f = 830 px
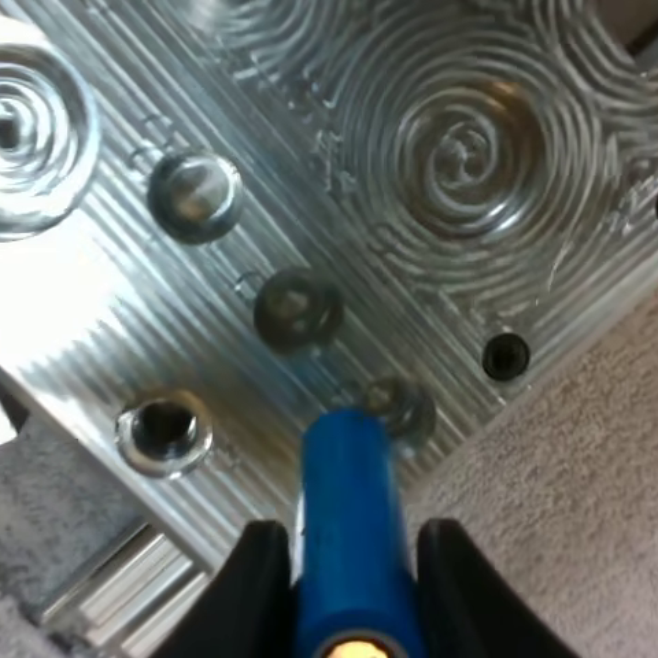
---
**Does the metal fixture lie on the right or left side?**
left

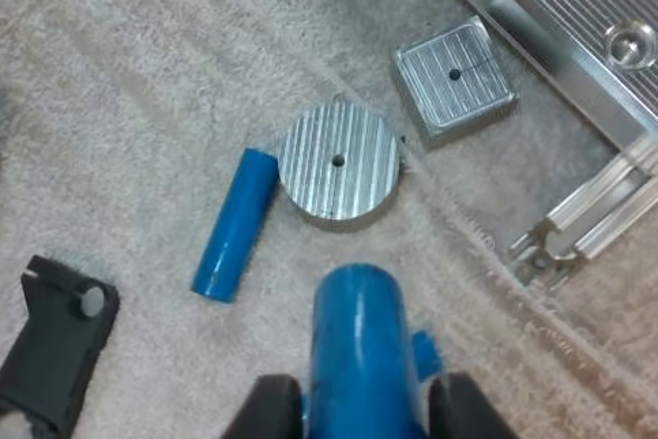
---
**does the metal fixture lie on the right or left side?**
right

